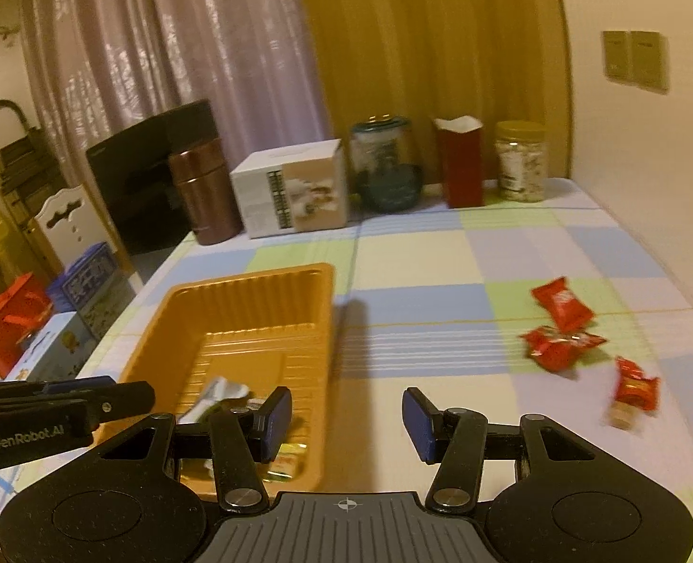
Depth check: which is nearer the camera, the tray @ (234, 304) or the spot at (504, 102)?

The tray @ (234, 304)

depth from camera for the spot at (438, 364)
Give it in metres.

About 0.328 metres

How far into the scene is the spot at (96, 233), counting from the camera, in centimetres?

About 125.7 centimetres

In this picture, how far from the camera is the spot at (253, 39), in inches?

About 48.8 inches

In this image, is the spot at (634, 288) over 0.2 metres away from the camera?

Yes

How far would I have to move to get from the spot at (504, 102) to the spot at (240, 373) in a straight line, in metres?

About 0.663 metres

